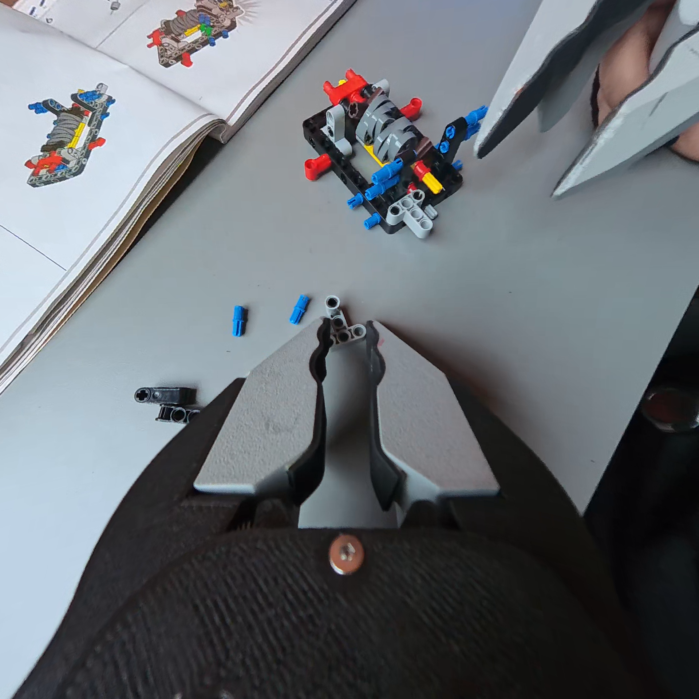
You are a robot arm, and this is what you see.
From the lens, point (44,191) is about 167 millimeters away.
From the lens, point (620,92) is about 152 millimeters away.
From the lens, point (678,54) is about 87 millimeters away.
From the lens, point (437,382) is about 94 millimeters away.
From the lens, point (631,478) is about 189 millimeters away.
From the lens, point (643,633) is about 155 millimeters away.
